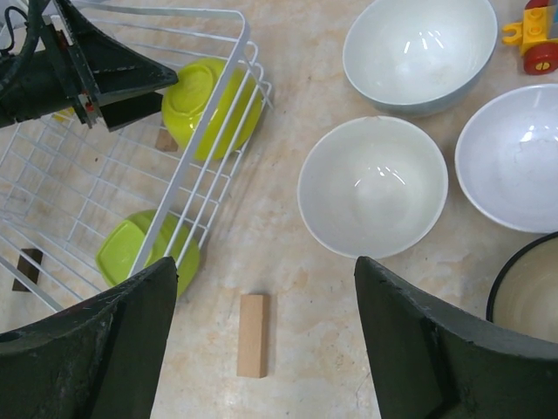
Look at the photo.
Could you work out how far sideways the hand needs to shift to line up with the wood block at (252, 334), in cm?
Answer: left: 1.8cm
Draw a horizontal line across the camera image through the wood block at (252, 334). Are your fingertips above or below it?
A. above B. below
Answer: A
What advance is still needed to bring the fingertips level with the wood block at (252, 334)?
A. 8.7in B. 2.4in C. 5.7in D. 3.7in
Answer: B
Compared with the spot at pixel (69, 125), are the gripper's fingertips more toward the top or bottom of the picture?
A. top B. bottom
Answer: B
